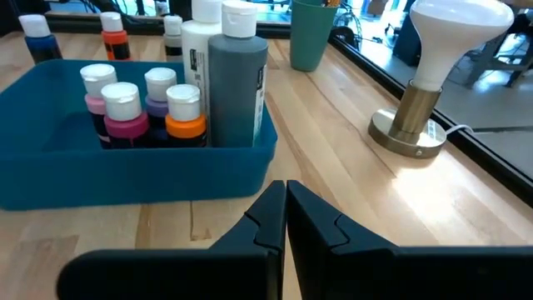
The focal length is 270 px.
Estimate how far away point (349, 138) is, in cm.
36.9
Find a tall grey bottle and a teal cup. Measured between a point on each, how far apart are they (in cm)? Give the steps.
Tall grey bottle: pixel (237, 51), depth: about 20.2 cm
Teal cup: pixel (313, 16), depth: about 47.3 cm
Difference across the image: about 19.2 cm
Depth difference = 47.3 - 20.2 = 27.1 cm
Total distance = sqrt(difference across the image^2 + depth difference^2) = sqrt(19.2^2 + 27.1^2) = 33.2 cm
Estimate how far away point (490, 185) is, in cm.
31.8
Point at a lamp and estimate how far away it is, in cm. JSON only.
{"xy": [455, 24], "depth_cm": 25.6}
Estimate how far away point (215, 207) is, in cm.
25.5
